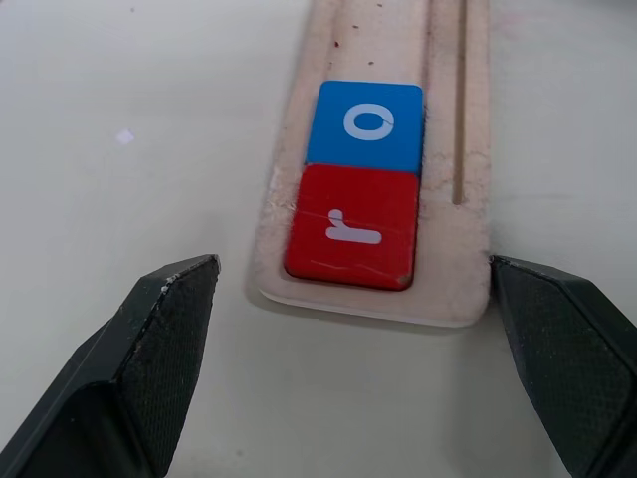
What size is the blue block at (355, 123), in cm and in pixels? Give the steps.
Actual size ≈ 3.1 cm
Edge pixels: (313, 119), (423, 130)
Apparent size = √((423 - 313)² + (130 - 119)²) = 111 px
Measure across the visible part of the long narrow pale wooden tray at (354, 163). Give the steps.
Actual size ≈ 5.9 cm
Edge pixels: (274, 163), (489, 163)
Apparent size = 489 - 274 = 215 px
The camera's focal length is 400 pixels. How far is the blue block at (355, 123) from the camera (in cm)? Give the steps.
Distance = focal length · actual size / apparent size = 400 · 3.1 / 111 = 11.2 cm
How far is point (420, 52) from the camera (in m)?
0.126
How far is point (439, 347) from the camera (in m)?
0.096
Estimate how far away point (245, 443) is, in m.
0.089
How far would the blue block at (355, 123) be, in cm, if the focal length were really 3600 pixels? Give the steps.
Distance = focal length · actual size / apparent size = 3600 · 3.1 / 111 = 100.5 cm
